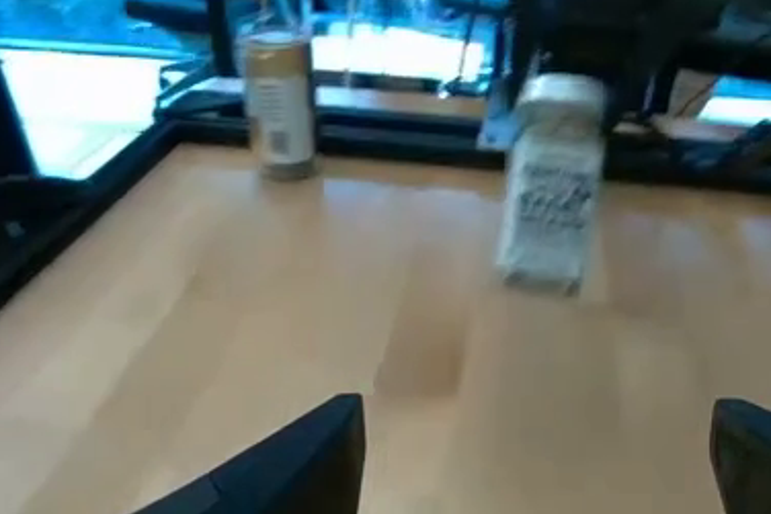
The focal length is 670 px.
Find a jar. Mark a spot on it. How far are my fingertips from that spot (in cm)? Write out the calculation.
Where the fingertips would meet: at (523, 428), depth ~ 11.0 cm
Jar: at (548, 203), depth ~ 31.3 cm
Forward = object depth - fingertip depth = 31.3 - 11.0 = 20.3 cm
Right of the fingertips ~ 3.1 cm
Down from the fingertips ~ -7.0 cm
Straight-line distance = sqrt(forward**2 + right**2 + down**2) = sqrt(20.3**2 + 3.1**2 + (-7.0)**2) = 21.7 cm
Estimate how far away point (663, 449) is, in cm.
34.9
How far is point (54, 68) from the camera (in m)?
3.24
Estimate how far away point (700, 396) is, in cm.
38.2
